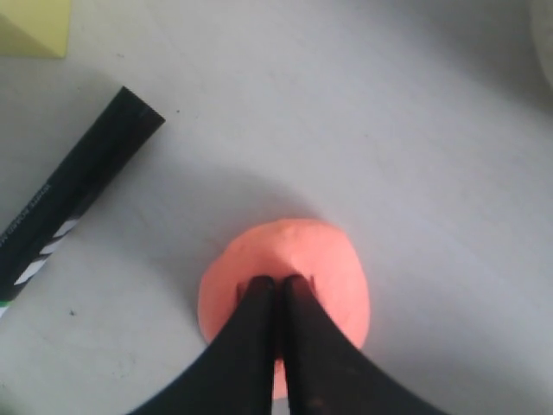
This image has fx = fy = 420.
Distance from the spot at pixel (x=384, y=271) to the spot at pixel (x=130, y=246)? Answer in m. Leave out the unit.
0.082

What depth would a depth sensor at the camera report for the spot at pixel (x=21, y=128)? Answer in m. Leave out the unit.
0.145

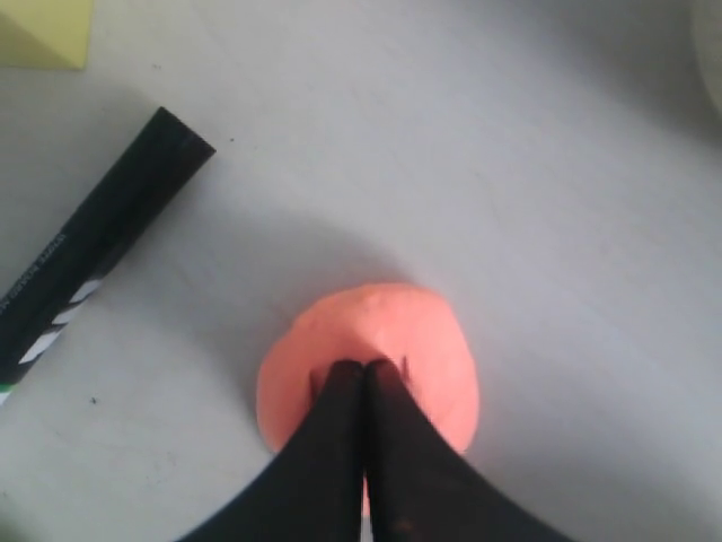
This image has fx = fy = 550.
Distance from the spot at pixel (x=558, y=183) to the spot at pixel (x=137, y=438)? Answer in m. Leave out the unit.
0.122

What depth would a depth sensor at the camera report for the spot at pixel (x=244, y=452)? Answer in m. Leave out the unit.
0.138

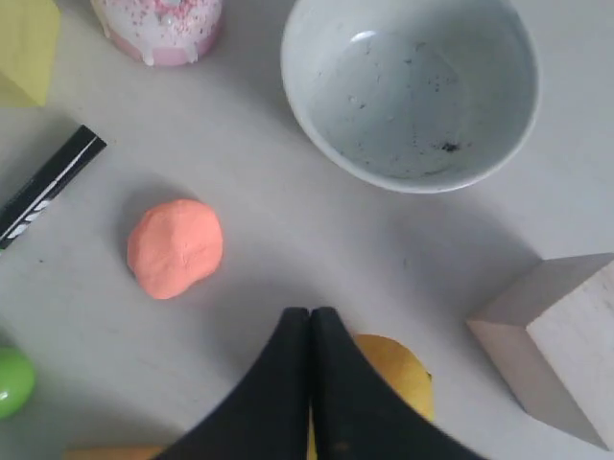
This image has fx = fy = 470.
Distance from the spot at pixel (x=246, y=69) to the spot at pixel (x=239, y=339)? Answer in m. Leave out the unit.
0.155

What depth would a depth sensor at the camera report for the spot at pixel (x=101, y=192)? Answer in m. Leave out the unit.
0.259

